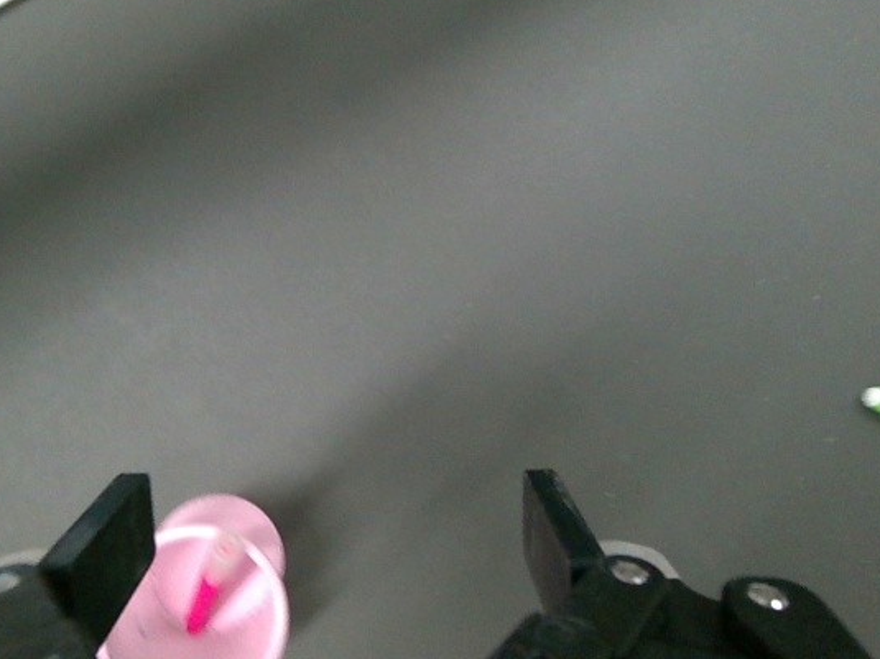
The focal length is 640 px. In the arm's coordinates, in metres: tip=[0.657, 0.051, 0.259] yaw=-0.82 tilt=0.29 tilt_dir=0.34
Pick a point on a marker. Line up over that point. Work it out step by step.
Marker: at (204, 589)
Where the gripper would land: (320, 435)
Gap right in the picture ≈ -0.067 m
Gap up in the picture ≈ -0.082 m
Picture right, in the arm's axes = (cos(yaw), sin(yaw)) = (cos(-0.82), sin(-0.82)) = (0.682, -0.731)
Picture up, in the arm's axes = (-sin(yaw), cos(yaw)) = (0.731, 0.682)
Move = gap right * picture right + gap up * picture up = -0.067 * (0.682, -0.731) + (-0.082) * (0.731, 0.682) = (-0.106, -0.007) m
Target = tip + move = (0.657, 0.051) + (-0.106, -0.007) = (0.551, 0.044) m
Length of the move = sqrt((-0.106)^2 + (-0.007)^2) = 0.106 m
Lined up already (within 0.02 m)? 0.106 >= 0.02, so no
